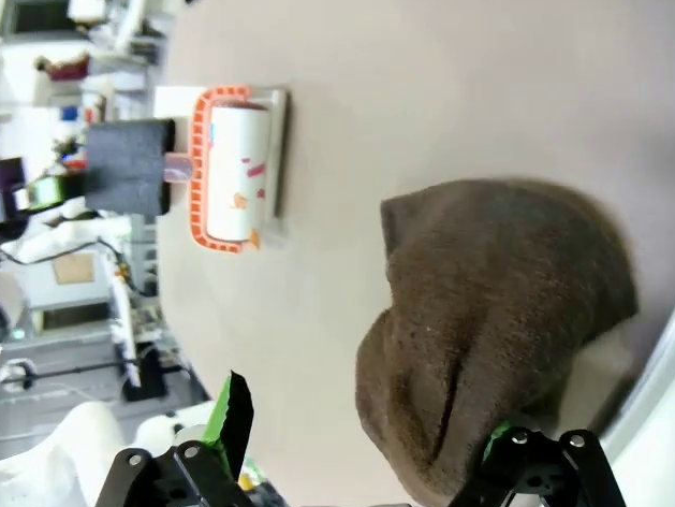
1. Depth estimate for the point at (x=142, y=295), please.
Approx. 1.9 metres
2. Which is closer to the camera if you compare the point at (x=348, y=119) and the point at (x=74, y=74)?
The point at (x=348, y=119)
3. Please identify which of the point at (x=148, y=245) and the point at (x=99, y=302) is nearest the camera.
The point at (x=148, y=245)
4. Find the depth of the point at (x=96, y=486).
Approx. 0.5 metres
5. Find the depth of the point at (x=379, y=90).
Approx. 0.2 metres
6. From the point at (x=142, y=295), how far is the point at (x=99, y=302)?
Approx. 3.6 metres
